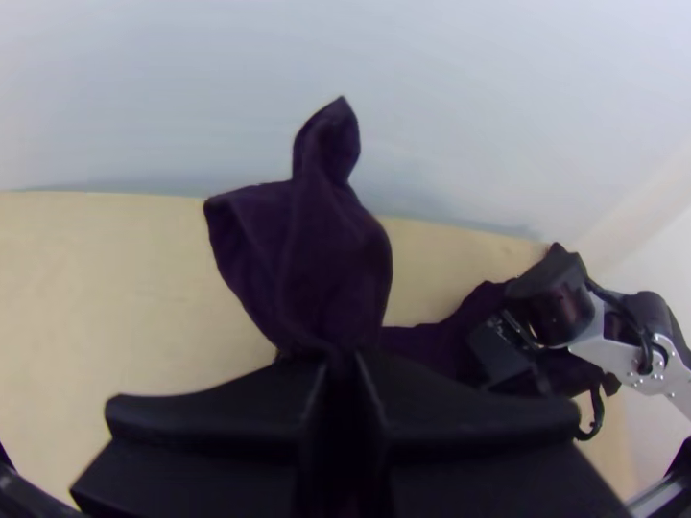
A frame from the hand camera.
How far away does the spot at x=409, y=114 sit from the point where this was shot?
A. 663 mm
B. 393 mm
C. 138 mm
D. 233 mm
B. 393 mm
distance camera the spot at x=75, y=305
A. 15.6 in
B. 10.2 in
B. 10.2 in
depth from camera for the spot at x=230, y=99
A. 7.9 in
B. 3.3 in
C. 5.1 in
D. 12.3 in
D. 12.3 in
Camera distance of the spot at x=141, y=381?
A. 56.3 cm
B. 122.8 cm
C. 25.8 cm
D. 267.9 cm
C. 25.8 cm
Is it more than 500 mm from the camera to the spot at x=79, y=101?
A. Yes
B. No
B. No
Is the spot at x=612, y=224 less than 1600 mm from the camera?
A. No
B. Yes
B. Yes
